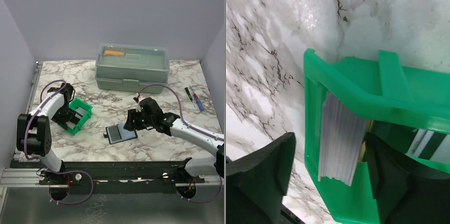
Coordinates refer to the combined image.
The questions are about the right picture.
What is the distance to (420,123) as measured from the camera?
0.262 ft

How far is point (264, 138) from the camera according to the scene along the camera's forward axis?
0.221 m

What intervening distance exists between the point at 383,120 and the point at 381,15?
0.276 ft

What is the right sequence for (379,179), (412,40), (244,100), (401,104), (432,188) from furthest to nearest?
(244,100)
(412,40)
(379,179)
(401,104)
(432,188)

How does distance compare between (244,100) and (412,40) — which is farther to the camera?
(244,100)

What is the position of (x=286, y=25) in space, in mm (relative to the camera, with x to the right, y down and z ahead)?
(-40, -66, 140)

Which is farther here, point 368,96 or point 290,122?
point 290,122

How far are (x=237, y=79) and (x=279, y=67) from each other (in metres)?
0.048

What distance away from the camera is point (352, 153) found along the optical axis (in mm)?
126

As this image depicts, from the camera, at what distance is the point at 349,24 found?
13.4cm

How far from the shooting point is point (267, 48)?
0.153 m

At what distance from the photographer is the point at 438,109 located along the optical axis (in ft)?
0.257

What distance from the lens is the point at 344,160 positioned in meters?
0.133

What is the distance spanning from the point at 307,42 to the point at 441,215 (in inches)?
5.44

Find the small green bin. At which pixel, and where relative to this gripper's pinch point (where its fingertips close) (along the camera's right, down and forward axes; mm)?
(430, 100), offset (58, -27, -47)

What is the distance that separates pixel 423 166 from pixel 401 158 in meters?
0.011

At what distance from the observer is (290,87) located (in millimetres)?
173

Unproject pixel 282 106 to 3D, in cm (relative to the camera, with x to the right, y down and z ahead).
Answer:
(-5.7, -0.6, 18.7)
